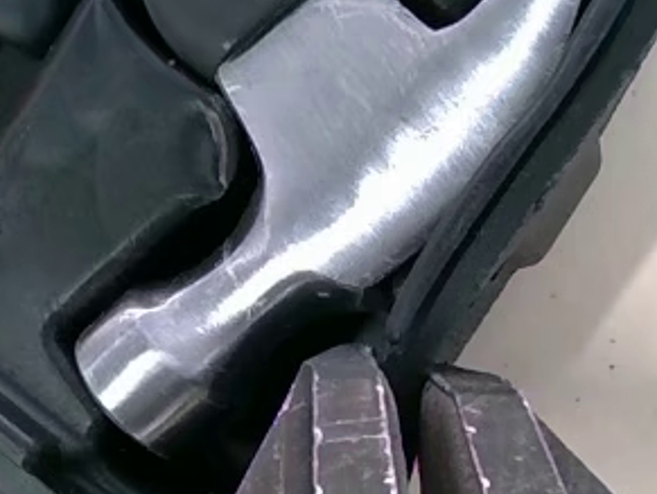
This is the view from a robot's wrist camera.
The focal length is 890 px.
What is the distance between the camera and the hammer at <369, 159>?
a) 11.6 inches b) 4.7 inches c) 2.9 inches d) 7.4 inches
b
Report the depth value at the spot at pixel <540, 50>.
a) 8.9 inches b) 4.5 inches
b
From the spot at pixel <511, 400>, how far is the hammer at <369, 159>?
a) 1.7 inches b) 1.0 inches
a
So how far away from us is the spot at pixel <111, 258> in this picture?
a) 11.2 inches b) 16.7 inches c) 5.0 inches d) 7.5 inches
c
What's the range from the camera to the spot at pixel <181, 154>?
a) 2.3 inches b) 5.0 inches
b
What's the camera depth reading for the spot at pixel <91, 75>?
a) 5.2 inches b) 8.3 inches
a
How far does the camera sit from the spot at pixel <511, 400>?
a) 7.3 inches b) 3.4 inches
b
depth from camera for the spot at pixel <599, 231>
a) 0.6 inches b) 1.2 inches c) 2.6 inches d) 5.6 inches
d
